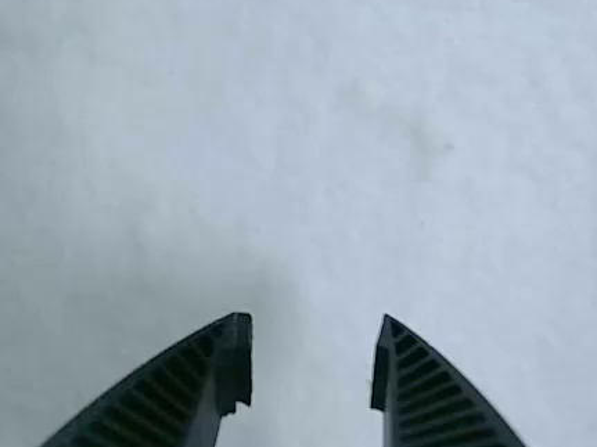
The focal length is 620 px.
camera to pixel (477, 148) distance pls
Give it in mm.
179 mm
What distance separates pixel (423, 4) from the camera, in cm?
18.8 cm
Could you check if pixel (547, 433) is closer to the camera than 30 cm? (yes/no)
yes
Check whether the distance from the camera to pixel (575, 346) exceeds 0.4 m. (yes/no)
no
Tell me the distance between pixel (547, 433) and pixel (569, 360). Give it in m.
0.020 m
